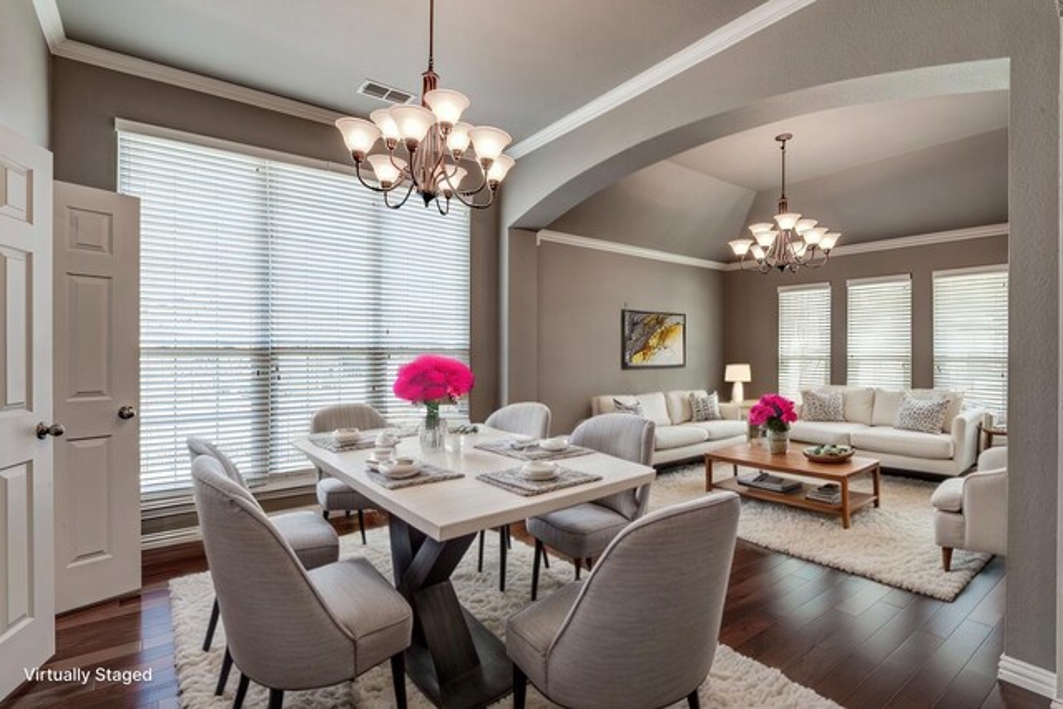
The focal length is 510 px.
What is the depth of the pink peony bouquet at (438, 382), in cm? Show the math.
Edges: (393, 380), (474, 380)
True span ≈ 36.7 cm
Apparent span = 474 - 393 = 81 px
Distance = focal length · true span / apparent span = 510 · 36.7 / 81 = 231.1 cm
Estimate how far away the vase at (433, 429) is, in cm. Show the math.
Edges: (436, 402), (431, 450)
True span ≈ 23.7 cm
Apparent span = √((436 - 431)² + (450 - 402)²) = 48 px
Distance = focal length · true span / apparent span = 510 · 23.7 / 48 = 251.8 cm
